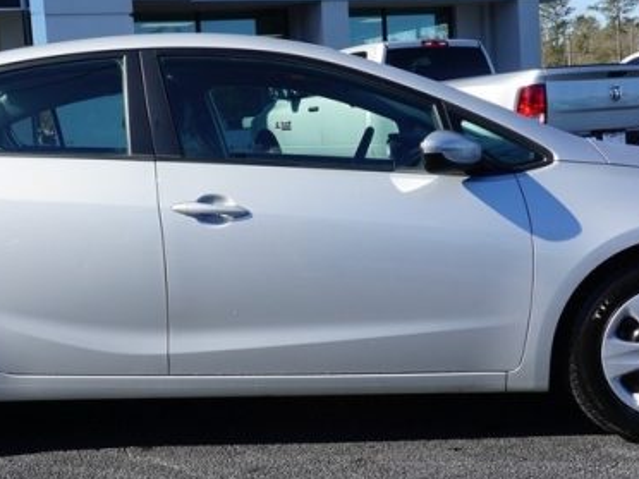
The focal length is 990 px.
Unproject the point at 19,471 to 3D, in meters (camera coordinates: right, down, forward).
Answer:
(-1.14, 0.88, 3.73)

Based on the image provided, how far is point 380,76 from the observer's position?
3900 millimetres

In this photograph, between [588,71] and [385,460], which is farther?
[588,71]

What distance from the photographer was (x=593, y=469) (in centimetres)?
370

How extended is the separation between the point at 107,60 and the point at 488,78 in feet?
21.5

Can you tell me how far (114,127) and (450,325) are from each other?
4.87 ft

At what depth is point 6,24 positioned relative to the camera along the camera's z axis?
1541 cm

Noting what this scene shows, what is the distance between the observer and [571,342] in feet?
12.7

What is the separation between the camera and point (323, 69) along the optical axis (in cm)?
392

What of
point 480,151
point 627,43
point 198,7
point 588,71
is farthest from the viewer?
point 627,43

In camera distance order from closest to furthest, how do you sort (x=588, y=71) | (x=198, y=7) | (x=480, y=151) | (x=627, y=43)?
(x=480, y=151), (x=588, y=71), (x=198, y=7), (x=627, y=43)

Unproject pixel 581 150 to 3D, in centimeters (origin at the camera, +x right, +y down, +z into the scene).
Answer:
(102, -35, 397)

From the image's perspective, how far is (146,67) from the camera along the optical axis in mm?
3857

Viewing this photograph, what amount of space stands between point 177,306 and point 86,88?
94 centimetres

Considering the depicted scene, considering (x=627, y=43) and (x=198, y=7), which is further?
(x=627, y=43)

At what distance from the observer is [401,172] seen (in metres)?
3.77

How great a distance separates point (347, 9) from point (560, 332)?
54.7 feet

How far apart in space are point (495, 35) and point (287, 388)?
20.0 meters

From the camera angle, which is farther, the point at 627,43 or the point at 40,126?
the point at 627,43

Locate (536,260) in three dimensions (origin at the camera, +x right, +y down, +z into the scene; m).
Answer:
(0.80, 0.08, 3.75)

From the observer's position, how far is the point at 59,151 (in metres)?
3.75

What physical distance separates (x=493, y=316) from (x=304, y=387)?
76 cm

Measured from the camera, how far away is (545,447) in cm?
393
